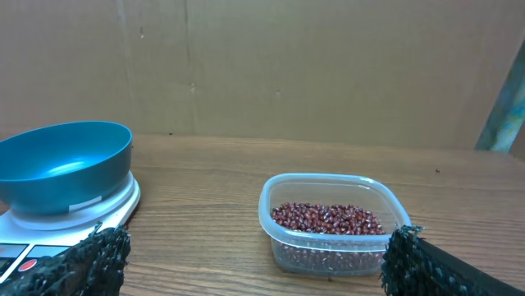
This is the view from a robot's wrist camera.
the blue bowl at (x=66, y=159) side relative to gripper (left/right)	left
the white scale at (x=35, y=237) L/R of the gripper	left
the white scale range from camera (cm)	30.5
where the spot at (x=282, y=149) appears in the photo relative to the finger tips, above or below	above
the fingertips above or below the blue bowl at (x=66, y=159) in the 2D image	below
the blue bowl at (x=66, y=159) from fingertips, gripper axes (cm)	left: 29.7, down: 11.4, forward: 28.4
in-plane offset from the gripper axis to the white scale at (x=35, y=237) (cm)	left: 26.1, down: 15.1
